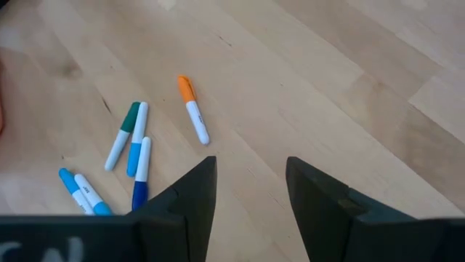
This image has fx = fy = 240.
How far is the orange-capped marker at [192, 109] from where the fingertips are?
A. 0.313 m
B. 0.052 m
C. 0.172 m
D. 0.095 m
Answer: C.
